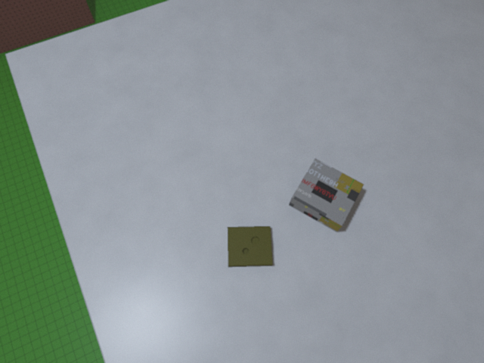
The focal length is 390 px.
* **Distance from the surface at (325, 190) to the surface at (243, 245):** 0.145 meters
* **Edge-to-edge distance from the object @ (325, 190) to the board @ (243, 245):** 0.047 meters
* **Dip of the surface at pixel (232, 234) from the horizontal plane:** 0°
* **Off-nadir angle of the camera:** 23°
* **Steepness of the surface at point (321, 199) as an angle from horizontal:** 0°
